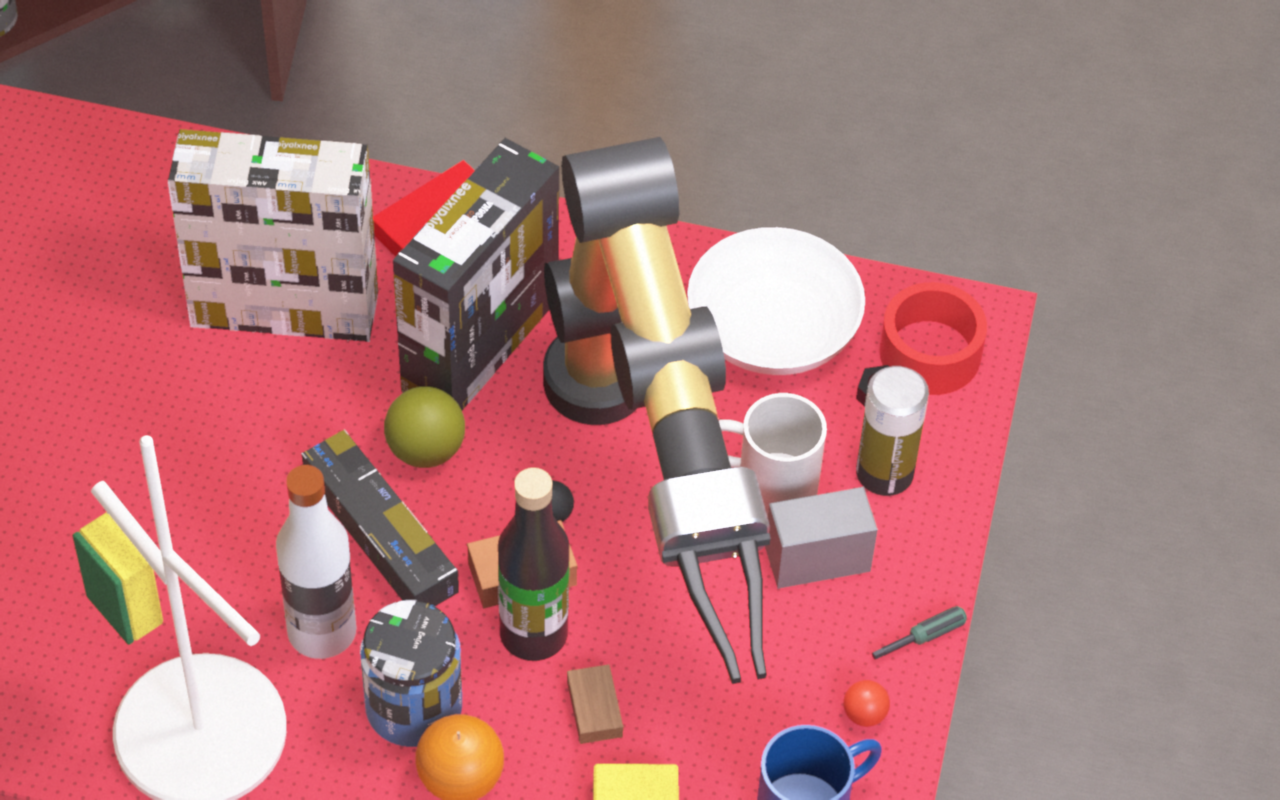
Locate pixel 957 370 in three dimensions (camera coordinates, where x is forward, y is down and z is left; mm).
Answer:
(2756, -27, -291)

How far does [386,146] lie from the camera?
3741 mm

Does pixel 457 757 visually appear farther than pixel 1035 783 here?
No

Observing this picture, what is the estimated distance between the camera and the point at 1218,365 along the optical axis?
11.738 ft

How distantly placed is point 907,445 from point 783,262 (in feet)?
0.909

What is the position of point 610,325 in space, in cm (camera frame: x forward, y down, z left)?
(264.5, -6.5, 2.6)

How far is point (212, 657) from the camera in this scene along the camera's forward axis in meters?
2.582

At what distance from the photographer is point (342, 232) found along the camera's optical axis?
105.04 inches

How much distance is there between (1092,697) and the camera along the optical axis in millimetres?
3308

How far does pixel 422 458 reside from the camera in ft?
8.779

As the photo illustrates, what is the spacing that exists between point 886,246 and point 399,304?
1.142 meters

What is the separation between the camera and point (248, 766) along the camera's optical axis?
2.521m

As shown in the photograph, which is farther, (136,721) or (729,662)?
(136,721)

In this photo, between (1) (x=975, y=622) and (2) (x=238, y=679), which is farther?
(1) (x=975, y=622)

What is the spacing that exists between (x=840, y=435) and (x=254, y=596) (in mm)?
552

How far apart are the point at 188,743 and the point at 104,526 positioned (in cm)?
23.8

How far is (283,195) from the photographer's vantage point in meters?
2.633
